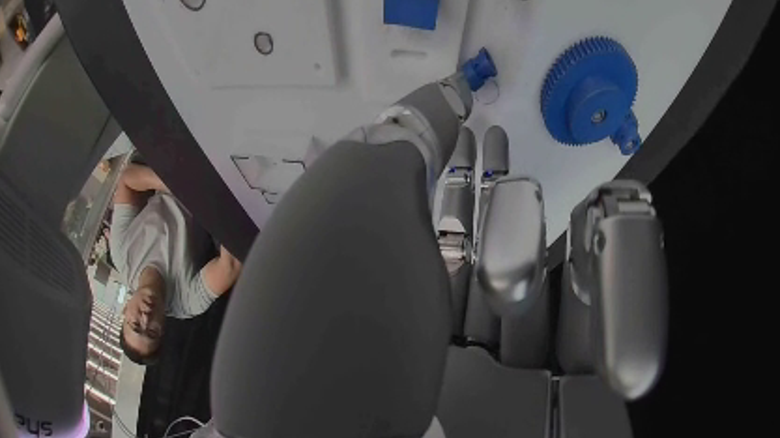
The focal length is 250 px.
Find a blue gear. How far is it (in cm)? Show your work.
Position in the image: (582, 92)
Endpoints: (590, 38), (590, 143)
Apparent size = 143 − 38 = 105 px
Actual size ≈ 5.0 cm
Depth = focal length × actual size / apparent size = 250 × 5.0 / 105 = 11.9 cm
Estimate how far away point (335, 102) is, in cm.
15.4
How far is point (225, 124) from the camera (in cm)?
17.0
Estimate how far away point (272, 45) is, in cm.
11.6
